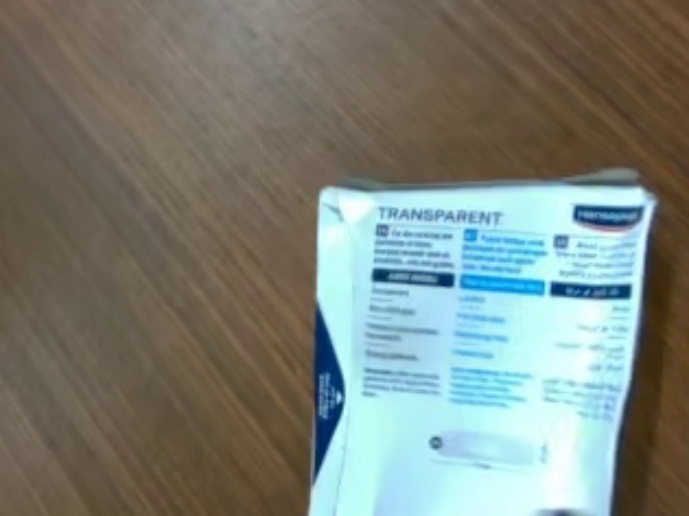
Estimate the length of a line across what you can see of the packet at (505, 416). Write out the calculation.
True span ≈ 7.1 cm
Edges: (316, 392), (620, 431)
Span in the image = √((620 - 316)² + (431 - 392)²) = 306 px
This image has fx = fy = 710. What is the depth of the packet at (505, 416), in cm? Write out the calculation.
Depth = focal length · true span / span in the image = 710 · 7.1 / 306 = 16.5 cm
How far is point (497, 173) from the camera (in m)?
0.197
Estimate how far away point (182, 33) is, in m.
0.231
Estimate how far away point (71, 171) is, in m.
0.241
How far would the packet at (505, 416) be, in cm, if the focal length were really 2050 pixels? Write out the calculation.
Depth = focal length · true span / span in the image = 2050 · 7.1 / 306 = 47.6 cm
